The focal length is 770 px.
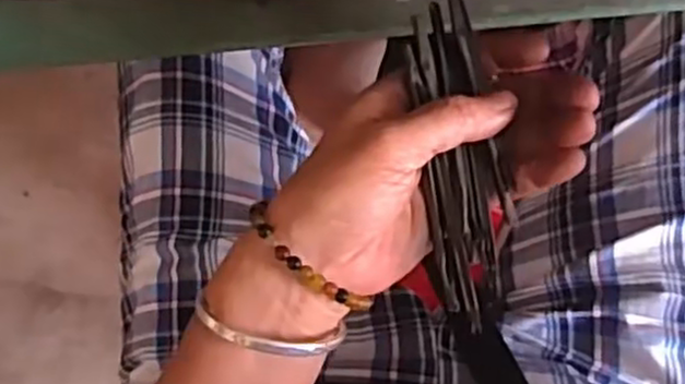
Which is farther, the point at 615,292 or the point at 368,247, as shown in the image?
the point at 615,292

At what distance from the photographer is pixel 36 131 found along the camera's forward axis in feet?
3.48

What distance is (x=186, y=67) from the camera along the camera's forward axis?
1.691ft

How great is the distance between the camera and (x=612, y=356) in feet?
1.51

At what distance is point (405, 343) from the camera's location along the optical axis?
47.0 cm

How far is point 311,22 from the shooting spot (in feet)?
1.42

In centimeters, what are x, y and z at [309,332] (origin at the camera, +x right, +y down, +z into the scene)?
(-1.4, 5.8, 32.1)

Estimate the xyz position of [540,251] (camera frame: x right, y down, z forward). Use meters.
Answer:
(0.126, 0.038, 0.497)

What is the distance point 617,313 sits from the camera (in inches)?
18.01

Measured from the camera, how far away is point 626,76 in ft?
1.65

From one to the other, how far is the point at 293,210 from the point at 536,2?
0.21 m

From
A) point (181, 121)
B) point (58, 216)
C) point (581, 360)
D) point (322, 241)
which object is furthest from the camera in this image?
point (58, 216)

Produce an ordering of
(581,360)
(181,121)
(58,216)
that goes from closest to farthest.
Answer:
(581,360)
(181,121)
(58,216)

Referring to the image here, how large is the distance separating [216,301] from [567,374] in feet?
0.75

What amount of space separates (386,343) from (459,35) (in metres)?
0.21

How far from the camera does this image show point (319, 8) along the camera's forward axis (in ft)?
1.41

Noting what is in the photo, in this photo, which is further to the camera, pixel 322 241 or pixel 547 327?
pixel 547 327

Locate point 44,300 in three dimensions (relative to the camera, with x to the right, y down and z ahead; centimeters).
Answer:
(-42.5, 15.5, 109.3)

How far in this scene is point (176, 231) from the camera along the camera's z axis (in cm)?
49.5

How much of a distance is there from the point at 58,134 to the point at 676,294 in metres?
0.85

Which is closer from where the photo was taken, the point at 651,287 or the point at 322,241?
the point at 322,241

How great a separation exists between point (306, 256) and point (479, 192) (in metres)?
0.08

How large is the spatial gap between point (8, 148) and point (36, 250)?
150 millimetres
